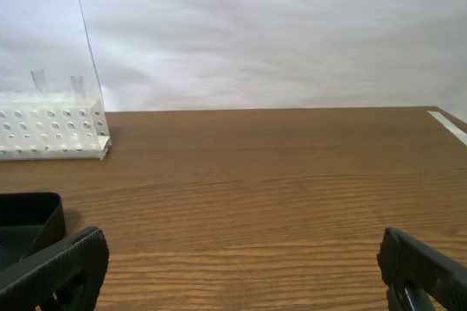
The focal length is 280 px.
1. To find the white perforated plastic rack at (41,124) in a copy of this photo flipped top-to-bottom, should you look on the left or right?
left
2. With the gripper at the image centre, which of its sides is more likely to bump the white perforated plastic rack at (41,124), right or left?
left
